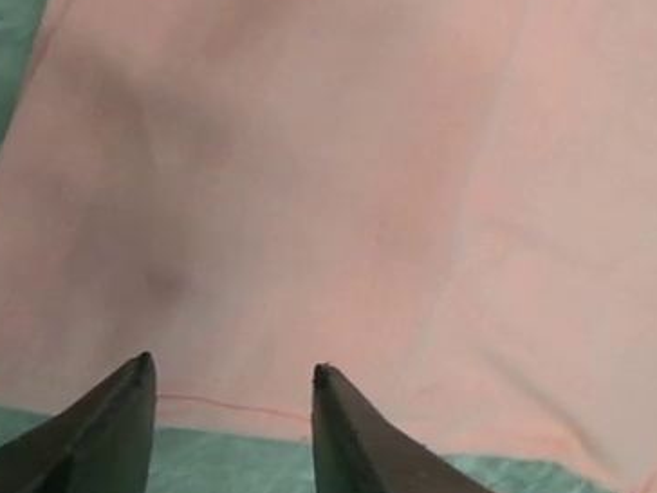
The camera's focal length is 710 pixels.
- the point at (632, 199) depth from viewpoint: 34.7 cm
- farther from camera (the point at (490, 93) vs the point at (565, 279)): The point at (565, 279)
- how much farther the point at (444, 416) is than the point at (275, 273): 7.7 cm
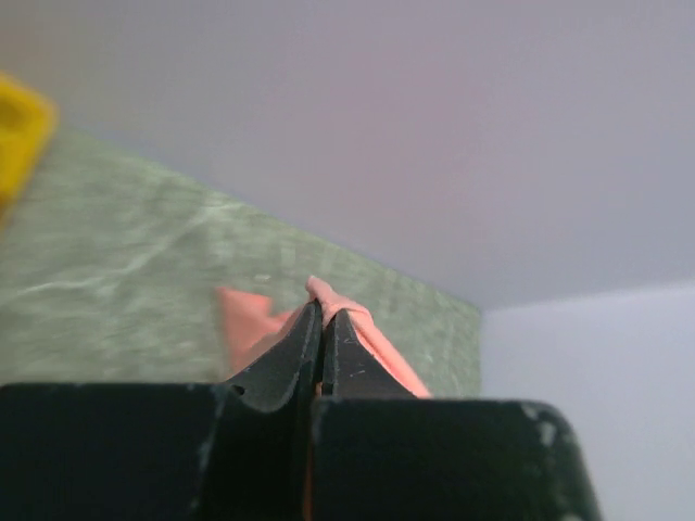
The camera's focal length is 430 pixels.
- the point at (555, 174) depth from viewpoint: 46.9 cm
- farther from camera (the point at (222, 153) vs the point at (23, 351)): The point at (222, 153)
- how much farther the point at (306, 160) is than the point at (32, 331): 10.6 cm
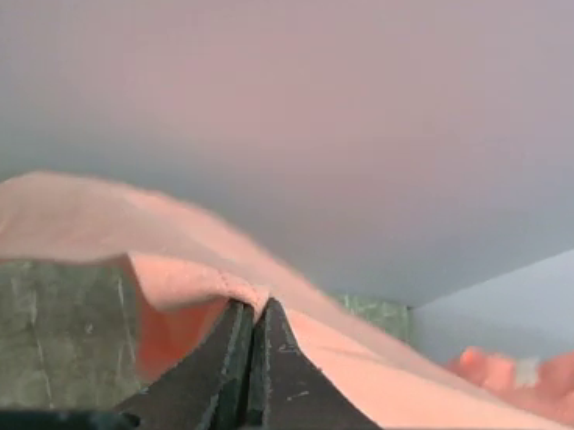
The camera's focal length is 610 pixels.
- the point at (209, 74) depth from viewpoint: 44.2 cm
- farther from camera (the point at (376, 256) vs the point at (2, 53)): The point at (376, 256)
- how much farther the point at (72, 384) is than the point at (284, 64): 13.3 cm
